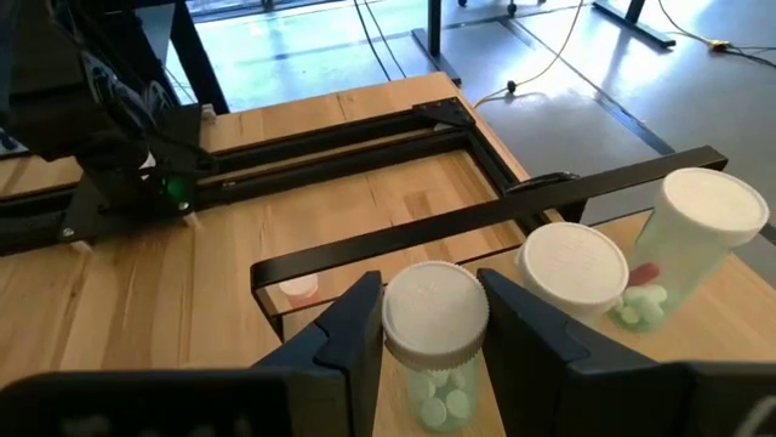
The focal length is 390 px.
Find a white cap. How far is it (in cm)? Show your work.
Position in the image: (434, 301)
Edges: (435, 261), (435, 368)
Span in the image = 368 - 261 = 107 px
True span ≈ 2.6 cm
Depth = focal length × true span / span in the image = 390 × 2.6 / 107 = 9.5 cm
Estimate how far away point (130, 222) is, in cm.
38.5
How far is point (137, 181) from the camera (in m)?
0.38
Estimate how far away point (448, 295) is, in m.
0.10
